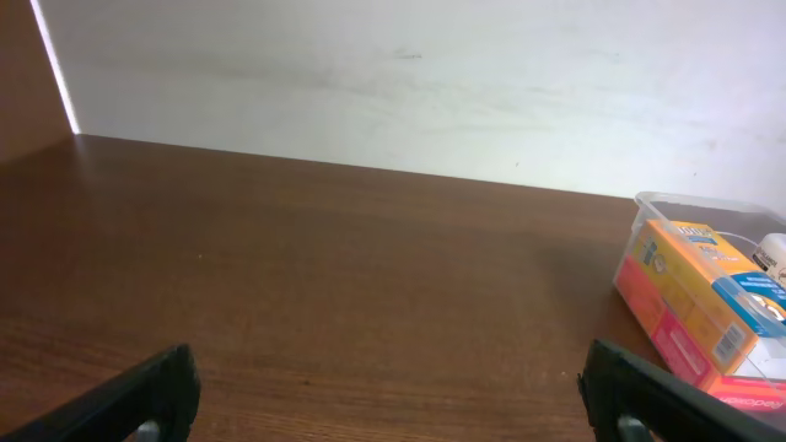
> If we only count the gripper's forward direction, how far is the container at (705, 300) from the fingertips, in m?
0.170
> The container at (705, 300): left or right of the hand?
right
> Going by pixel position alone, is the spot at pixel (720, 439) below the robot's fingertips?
yes
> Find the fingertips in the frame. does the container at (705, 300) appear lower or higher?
higher
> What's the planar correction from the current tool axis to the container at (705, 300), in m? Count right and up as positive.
[0.234, -0.111]
